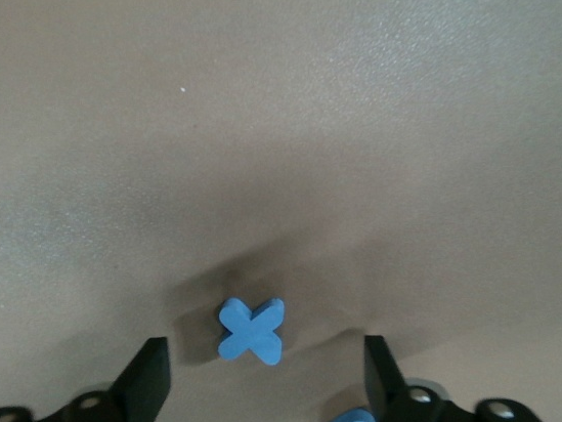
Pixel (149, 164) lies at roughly 15 cm from the camera.
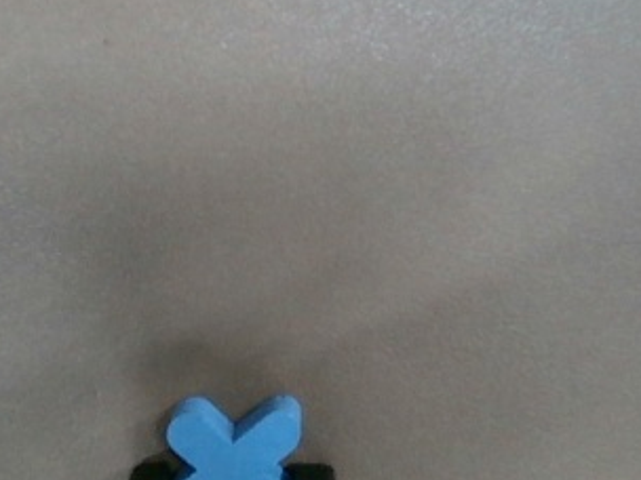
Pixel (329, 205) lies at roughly 15 cm from the camera.
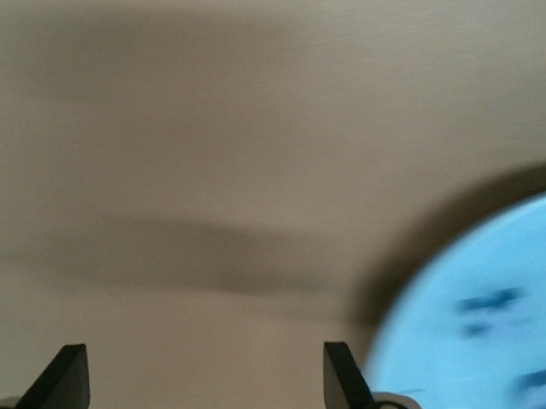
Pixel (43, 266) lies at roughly 22 cm from the camera.
